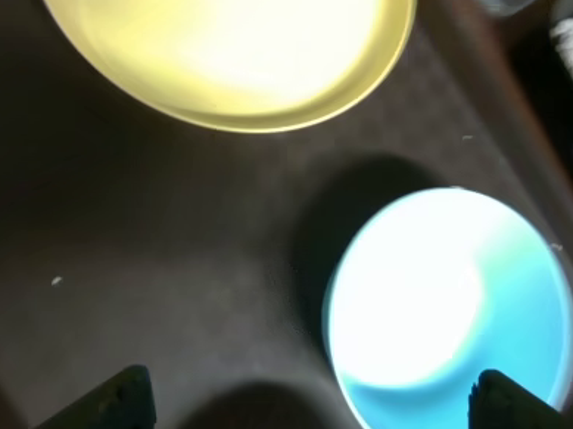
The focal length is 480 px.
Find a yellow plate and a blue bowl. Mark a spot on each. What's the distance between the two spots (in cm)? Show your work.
Yellow plate: at (224, 31), depth ≈ 23.9 cm
Blue bowl: at (451, 325), depth ≈ 25.4 cm
Difference across the image ≈ 19.1 cm
Depth difference = 25.4 - 23.9 = 1.5 cm
Distance = sqrt(difference across the image^2 + depth difference^2) = sqrt(19.1^2 + 1.5^2) = 19.2 cm
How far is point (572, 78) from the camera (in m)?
0.265
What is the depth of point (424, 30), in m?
0.277
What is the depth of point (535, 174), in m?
0.286
